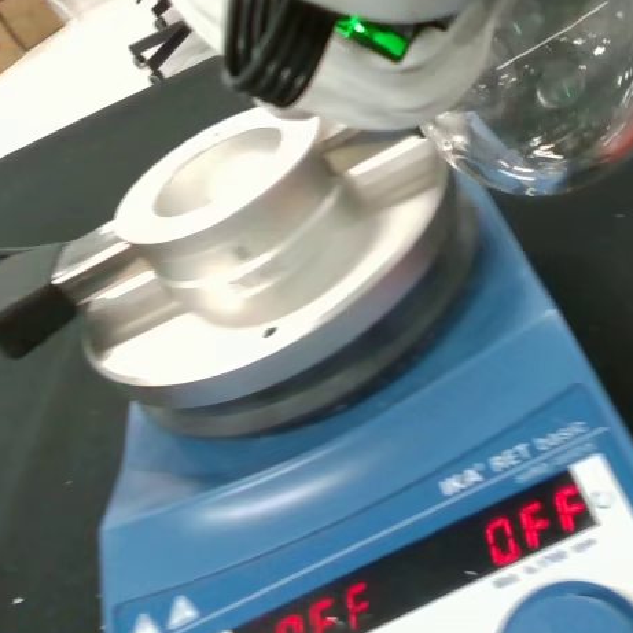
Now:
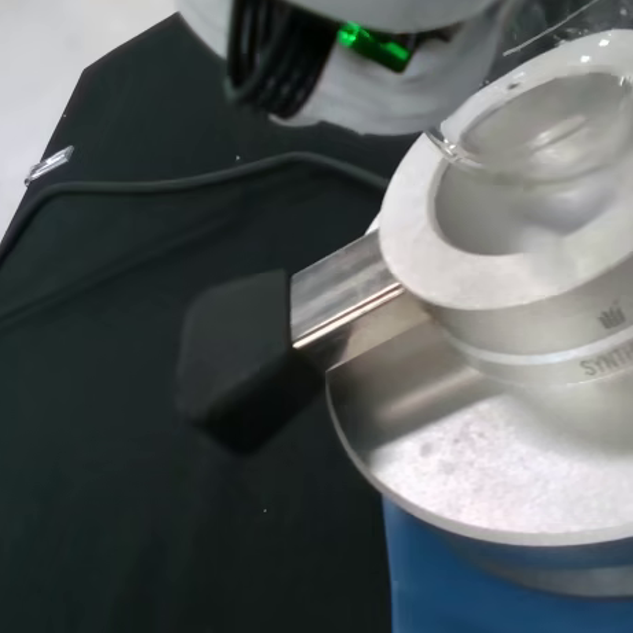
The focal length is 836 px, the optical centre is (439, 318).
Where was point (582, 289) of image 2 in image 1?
[220, 226]
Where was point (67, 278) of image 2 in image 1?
out of view
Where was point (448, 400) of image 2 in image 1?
[156, 319]
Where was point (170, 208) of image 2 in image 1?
hidden
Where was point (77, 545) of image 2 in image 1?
out of view
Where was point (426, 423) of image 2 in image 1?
[140, 333]
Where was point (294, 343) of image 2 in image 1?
[53, 281]
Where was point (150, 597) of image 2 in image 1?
out of view
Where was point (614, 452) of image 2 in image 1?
[239, 330]
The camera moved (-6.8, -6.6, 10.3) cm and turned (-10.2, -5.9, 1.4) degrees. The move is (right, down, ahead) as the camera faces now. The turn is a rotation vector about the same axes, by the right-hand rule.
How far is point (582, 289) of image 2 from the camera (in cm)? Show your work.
In image 1: (220, 226)
Lens distortion: small
Corrected for the turn = (220, 226) rotated by (10.2, 5.9, -1.4) degrees = (300, 79)
Parallax in x = 300 - 582 = -282 px
Pixels from centre = 300 - 439 = -139 px
Depth = (focal length * move right - pixels from centre * move ahead) / parallax = (836 * (-6.8) - (-139) * 10.3) / (-282) = (-5684.8 - (-1431.7)) / (-282) = -4253.1 / (-282) = 15.1 cm
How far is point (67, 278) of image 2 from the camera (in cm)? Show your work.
In image 1: out of view, so can't triangulate
Depth by eye ~ 52.3 cm
